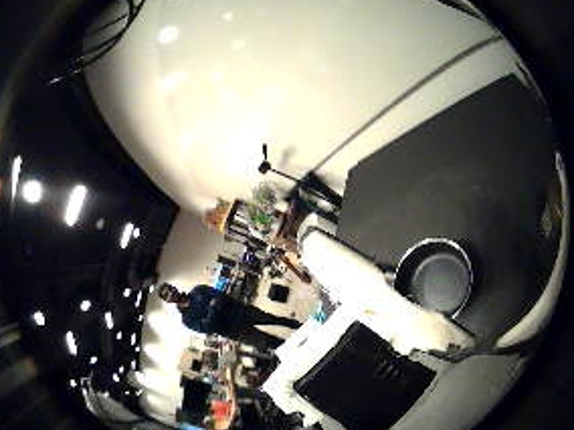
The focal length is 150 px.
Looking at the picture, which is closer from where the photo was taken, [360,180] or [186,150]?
[360,180]

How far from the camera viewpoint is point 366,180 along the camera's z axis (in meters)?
0.74

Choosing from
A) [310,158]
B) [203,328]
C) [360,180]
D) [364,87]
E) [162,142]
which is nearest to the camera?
[364,87]

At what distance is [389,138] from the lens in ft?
2.15

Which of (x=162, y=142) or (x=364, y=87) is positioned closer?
(x=364, y=87)

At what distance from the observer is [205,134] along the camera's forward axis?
1147mm

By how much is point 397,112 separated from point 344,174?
1.869 feet

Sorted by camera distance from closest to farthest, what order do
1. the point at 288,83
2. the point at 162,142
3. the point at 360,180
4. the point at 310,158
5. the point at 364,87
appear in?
the point at 364,87
the point at 288,83
the point at 360,180
the point at 310,158
the point at 162,142

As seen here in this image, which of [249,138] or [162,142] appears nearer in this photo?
[249,138]

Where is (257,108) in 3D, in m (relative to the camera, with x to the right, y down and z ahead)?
(-0.174, -0.626, 0.789)

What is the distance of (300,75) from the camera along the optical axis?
54.3 cm

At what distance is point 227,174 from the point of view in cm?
169.7

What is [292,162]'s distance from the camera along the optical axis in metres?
1.14

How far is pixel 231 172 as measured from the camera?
1.62 metres

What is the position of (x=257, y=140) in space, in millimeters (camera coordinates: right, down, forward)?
(-212, -537, 1041)

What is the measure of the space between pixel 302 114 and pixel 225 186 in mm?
1618

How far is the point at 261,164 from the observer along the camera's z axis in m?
1.12

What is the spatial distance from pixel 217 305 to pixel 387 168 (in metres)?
1.77

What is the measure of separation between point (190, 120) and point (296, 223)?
4.326 ft

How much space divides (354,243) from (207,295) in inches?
60.45

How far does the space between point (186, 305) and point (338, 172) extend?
188.5 cm

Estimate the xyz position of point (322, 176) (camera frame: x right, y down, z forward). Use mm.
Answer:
(274, -299, 1172)

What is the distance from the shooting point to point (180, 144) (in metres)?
1.41
